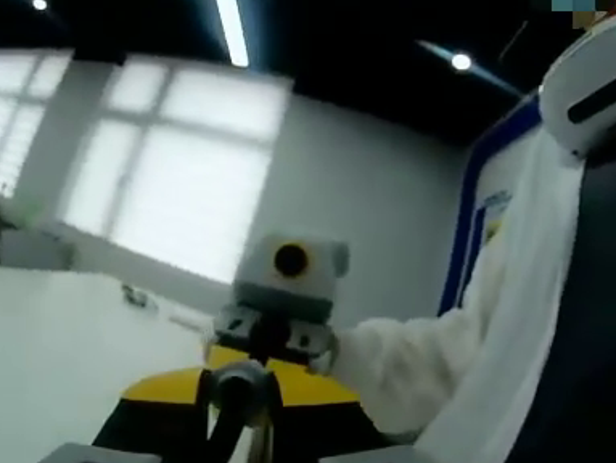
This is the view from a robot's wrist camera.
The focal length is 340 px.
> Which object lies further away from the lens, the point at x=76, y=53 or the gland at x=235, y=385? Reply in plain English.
The more distant is the point at x=76, y=53.
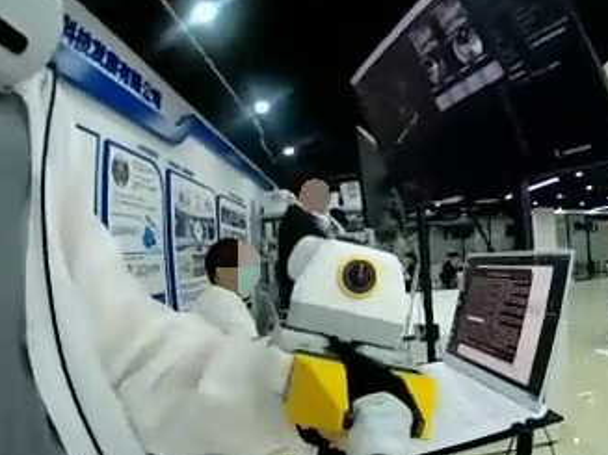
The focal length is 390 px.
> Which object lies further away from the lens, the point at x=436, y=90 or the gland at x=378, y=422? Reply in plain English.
The more distant is the point at x=436, y=90.
